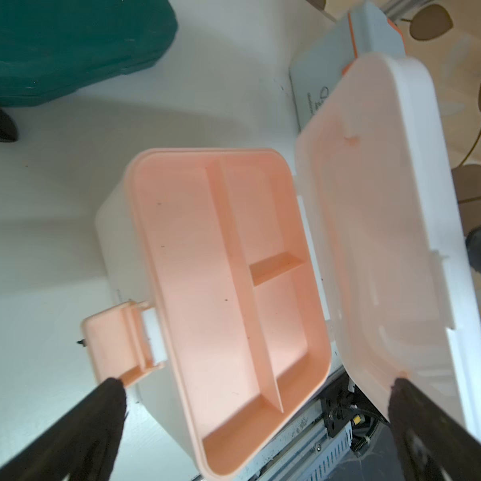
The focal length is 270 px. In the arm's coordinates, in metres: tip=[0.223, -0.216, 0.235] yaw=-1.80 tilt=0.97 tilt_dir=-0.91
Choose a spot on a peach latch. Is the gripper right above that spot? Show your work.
Peach latch: at (120, 337)
Where the gripper would land: (148, 354)
Error right in the image ≈ -0.014 m
Error up in the image ≈ 0.009 m
Image right, in the arm's axes = (cos(yaw), sin(yaw)) = (cos(-1.80), sin(-1.80)) = (-0.227, -0.974)
Image up, in the arm's axes = (-sin(yaw), cos(yaw)) = (0.974, -0.227)
Move = error right × image right + error up × image up = -0.014 × (-0.227, -0.974) + 0.009 × (0.974, -0.227) = (0.012, 0.012) m
Goal = tip + move = (0.223, -0.216) + (0.012, 0.012) = (0.235, -0.204) m
Length of the move = √(0.012² + 0.012²) = 0.017 m
Lined up (within 0.02 m)? 0.017 < 0.02, so yes
